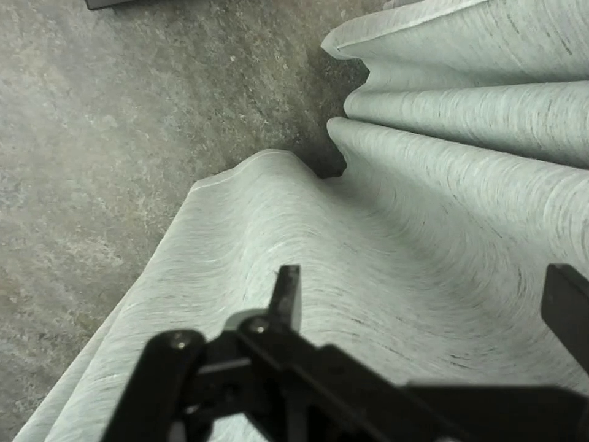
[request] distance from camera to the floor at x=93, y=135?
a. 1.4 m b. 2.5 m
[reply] a
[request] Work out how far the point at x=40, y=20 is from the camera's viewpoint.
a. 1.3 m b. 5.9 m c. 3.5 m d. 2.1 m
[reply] a
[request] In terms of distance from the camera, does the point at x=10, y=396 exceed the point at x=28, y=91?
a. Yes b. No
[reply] a
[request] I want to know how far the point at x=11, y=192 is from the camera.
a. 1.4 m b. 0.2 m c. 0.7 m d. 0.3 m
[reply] a
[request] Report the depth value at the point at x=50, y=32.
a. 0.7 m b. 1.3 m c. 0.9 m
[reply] b
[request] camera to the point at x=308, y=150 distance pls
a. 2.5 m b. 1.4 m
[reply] b
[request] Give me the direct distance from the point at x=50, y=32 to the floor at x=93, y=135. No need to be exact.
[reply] 0.3 m
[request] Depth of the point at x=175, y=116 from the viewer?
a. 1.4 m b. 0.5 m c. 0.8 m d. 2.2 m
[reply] a
